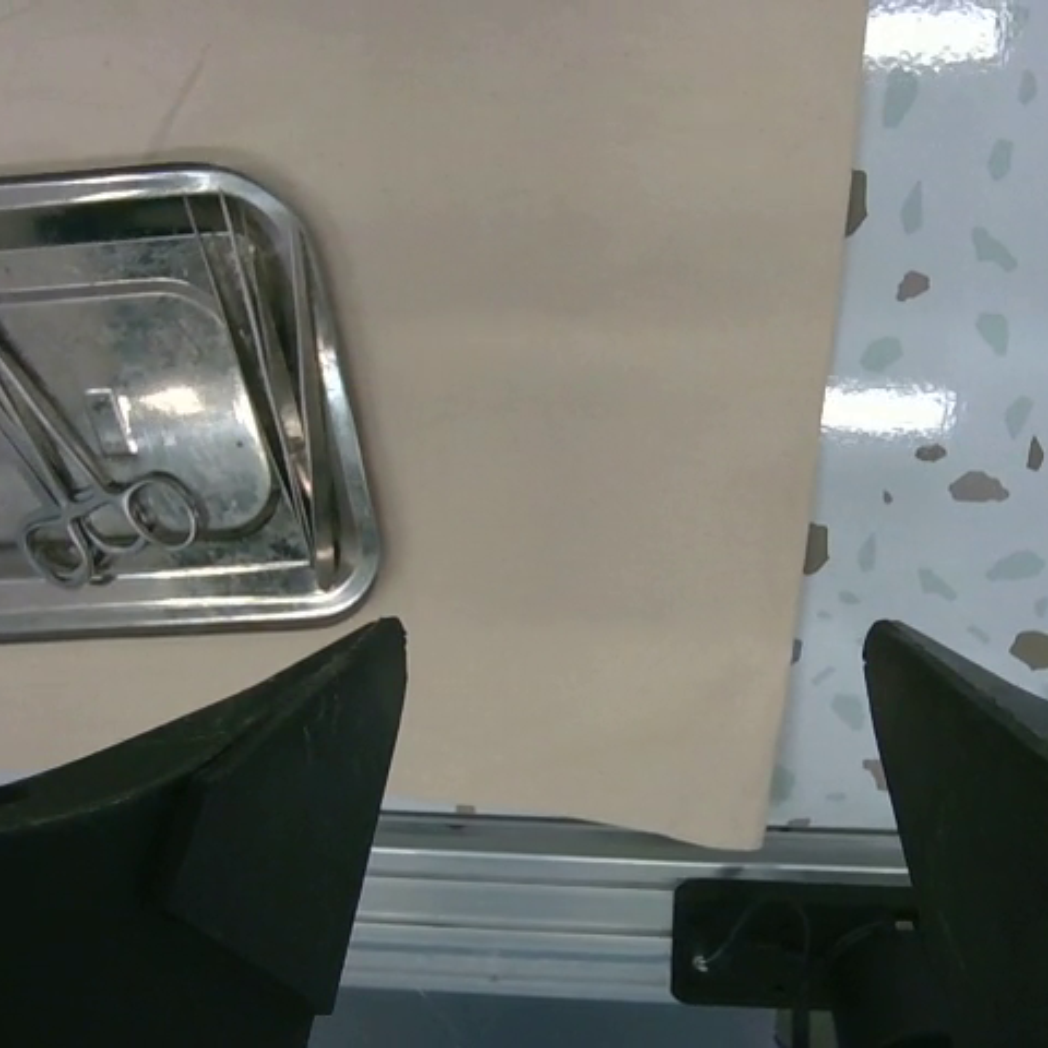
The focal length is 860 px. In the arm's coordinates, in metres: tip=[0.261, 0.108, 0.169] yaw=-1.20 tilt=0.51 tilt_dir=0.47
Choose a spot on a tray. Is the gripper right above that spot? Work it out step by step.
Tray: at (97, 274)
Spot straight below the gripper: (664, 425)
Error right in the picture ≈ -0.188 m
Error up in the picture ≈ 0.051 m
Picture right, in the arm's axes = (cos(yaw), sin(yaw)) = (cos(-1.20), sin(-1.20)) = (0.362, -0.932)
Picture up, in the arm's axes = (-sin(yaw), cos(yaw)) = (0.932, 0.362)
Move = error right × picture right + error up × picture up = -0.188 × (0.362, -0.932) + 0.051 × (0.932, 0.362) = (-0.021, 0.194) m
Goal = tip + move = (0.261, 0.108) + (-0.021, 0.194) = (0.240, 0.302) m
Distance to move = √((-0.021)² + 0.194²) = 0.195 m
Lined up (within 0.02 m)? 0.195 ≥ 0.02, so no
